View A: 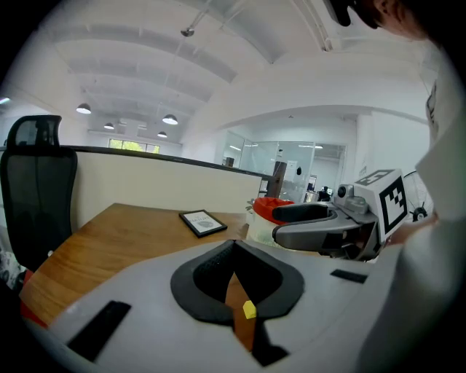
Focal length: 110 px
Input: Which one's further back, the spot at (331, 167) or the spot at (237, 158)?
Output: The spot at (237, 158).
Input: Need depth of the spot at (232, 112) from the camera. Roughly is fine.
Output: Around 255 cm.
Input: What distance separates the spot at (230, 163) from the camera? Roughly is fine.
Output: Around 267 cm.
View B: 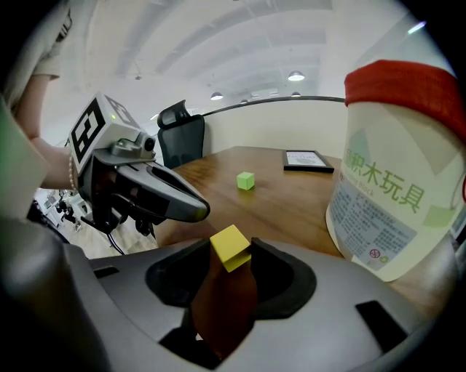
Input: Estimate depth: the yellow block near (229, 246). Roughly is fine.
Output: Around 8 cm.
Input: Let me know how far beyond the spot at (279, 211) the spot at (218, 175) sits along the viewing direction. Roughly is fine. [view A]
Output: Around 66 cm.
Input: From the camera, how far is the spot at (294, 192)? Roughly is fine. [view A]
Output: Around 319 cm.
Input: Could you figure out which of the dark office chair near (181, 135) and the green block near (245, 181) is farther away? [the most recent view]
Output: The dark office chair.
